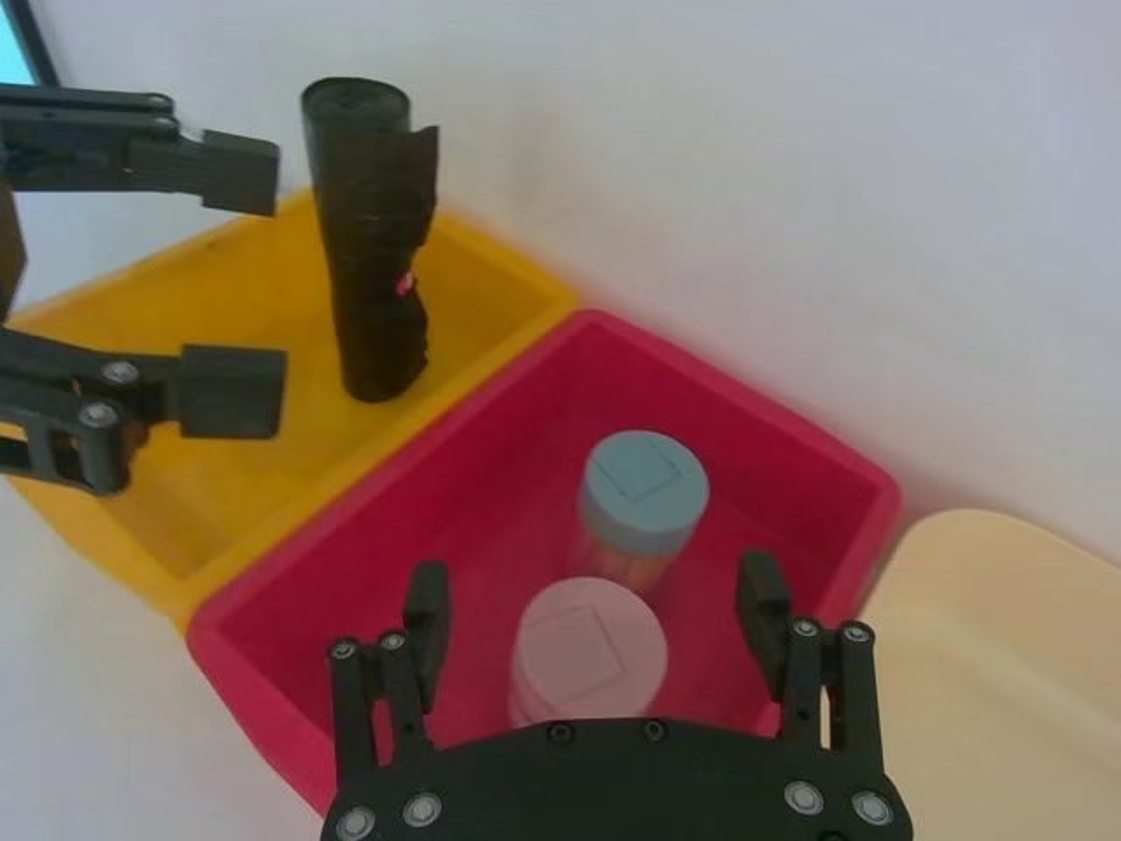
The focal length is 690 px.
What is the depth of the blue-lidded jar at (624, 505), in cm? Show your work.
True size ~ 4.6 cm
Endpoints: (581, 492), (694, 528)
Size in pixels = sqrt((694 - 581)**2 + (528 - 492)**2) = 119 px
Distance = focal length * true size / size in pixels = 690 * 4.6 / 119 = 26.7 cm
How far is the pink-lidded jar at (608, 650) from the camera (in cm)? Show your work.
True size ~ 5.2 cm
Endpoints: (514, 650), (668, 650)
Size in pixels = 668 - 514 = 154 px
Distance = focal length * true size / size in pixels = 690 * 5.2 / 154 = 23.3 cm
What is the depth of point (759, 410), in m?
0.342
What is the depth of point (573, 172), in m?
0.366
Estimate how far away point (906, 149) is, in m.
0.257
